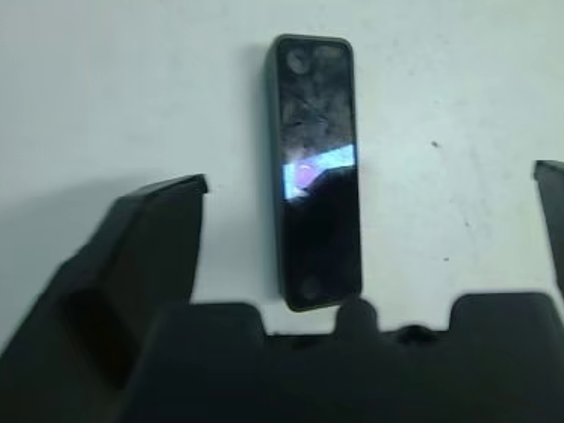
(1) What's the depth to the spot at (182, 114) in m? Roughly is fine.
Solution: 0.15 meters.
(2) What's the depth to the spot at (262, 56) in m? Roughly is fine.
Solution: 0.16 meters.
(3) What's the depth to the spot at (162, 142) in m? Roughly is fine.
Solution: 0.15 meters.
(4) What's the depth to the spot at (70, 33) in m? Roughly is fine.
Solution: 0.14 meters.
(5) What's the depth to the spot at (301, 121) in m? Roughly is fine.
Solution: 0.15 meters.
